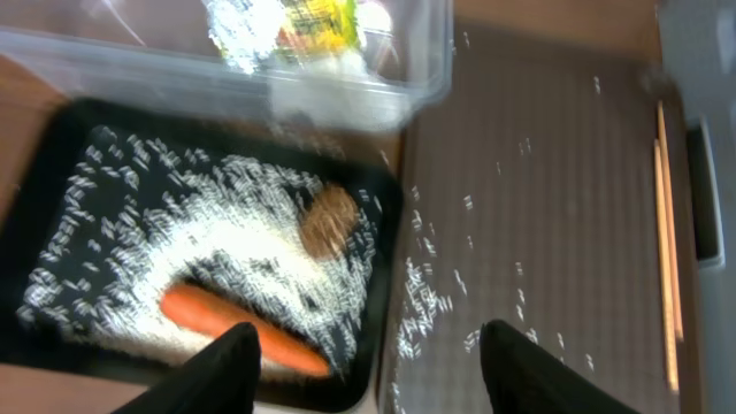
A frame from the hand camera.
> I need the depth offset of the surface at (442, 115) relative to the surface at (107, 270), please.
Roughly 7.6cm farther from the camera.
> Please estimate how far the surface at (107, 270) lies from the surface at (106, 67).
Straight line: 15.3cm.
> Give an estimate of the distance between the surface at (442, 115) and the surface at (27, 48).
Roughly 31.5cm.
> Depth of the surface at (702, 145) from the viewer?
About 37.8cm from the camera.
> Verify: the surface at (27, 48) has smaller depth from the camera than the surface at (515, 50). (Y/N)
Y
